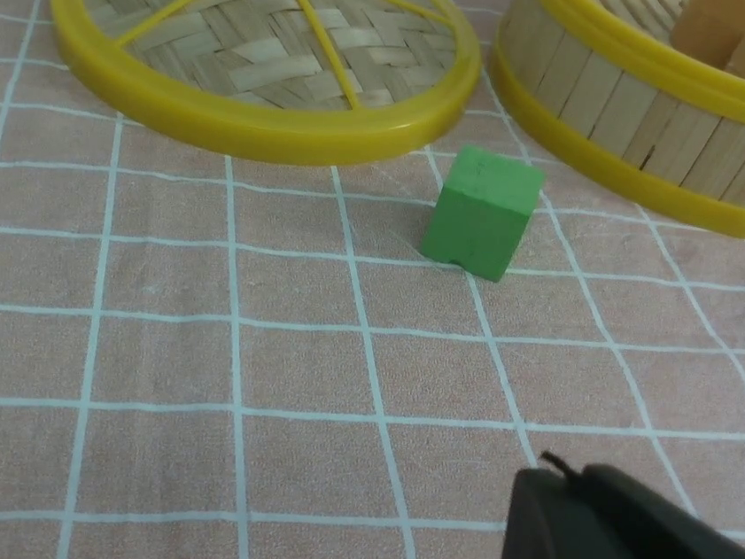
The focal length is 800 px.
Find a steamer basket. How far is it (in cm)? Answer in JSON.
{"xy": [278, 79], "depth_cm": 36.0}
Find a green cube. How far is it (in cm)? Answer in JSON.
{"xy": [491, 190], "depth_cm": 30.6}
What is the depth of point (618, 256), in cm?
34.4
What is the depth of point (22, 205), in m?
0.31
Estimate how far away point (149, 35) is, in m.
0.37
